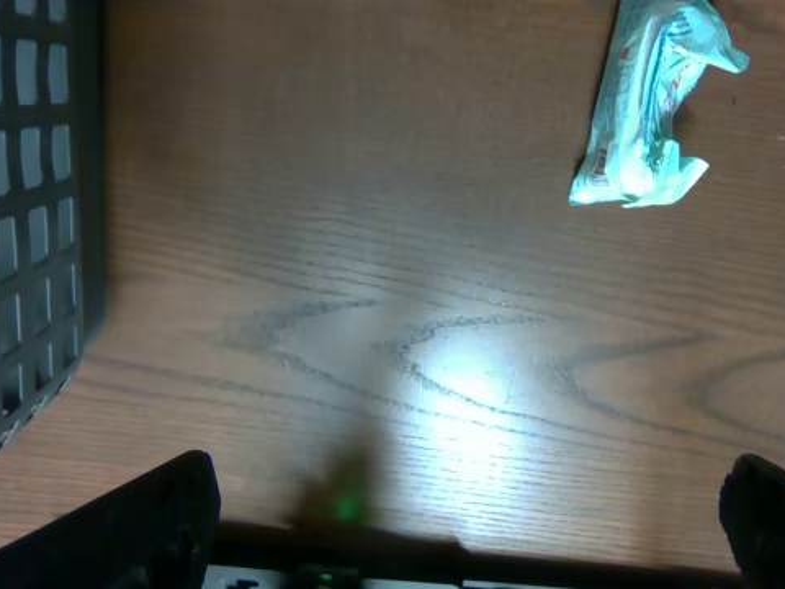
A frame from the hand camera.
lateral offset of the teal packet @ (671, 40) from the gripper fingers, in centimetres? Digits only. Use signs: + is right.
9.5

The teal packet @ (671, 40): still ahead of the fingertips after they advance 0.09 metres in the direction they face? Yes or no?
Yes

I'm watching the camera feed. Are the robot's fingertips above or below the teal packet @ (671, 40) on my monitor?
Below

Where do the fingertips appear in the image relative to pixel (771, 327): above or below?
Below

